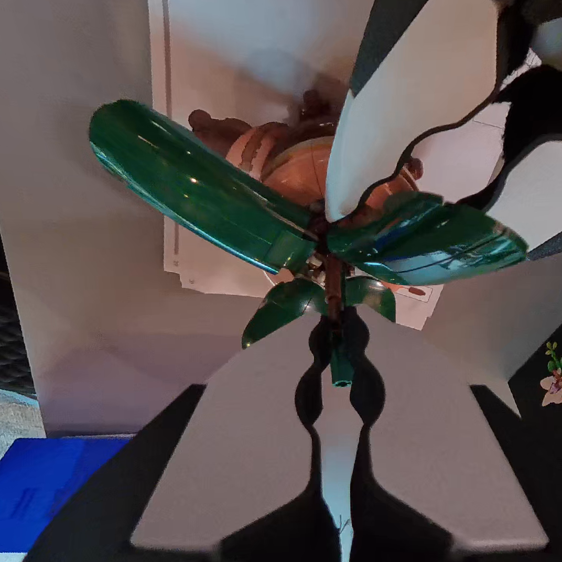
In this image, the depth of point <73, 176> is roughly 26.4 centimeters.
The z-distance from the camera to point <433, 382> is 8.8 centimeters.
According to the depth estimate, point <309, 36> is 21.3 centimeters from the camera.
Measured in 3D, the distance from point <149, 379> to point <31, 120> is 19.4 centimeters.
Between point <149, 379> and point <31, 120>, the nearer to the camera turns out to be point <31, 120>.
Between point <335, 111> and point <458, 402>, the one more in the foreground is point <458, 402>.
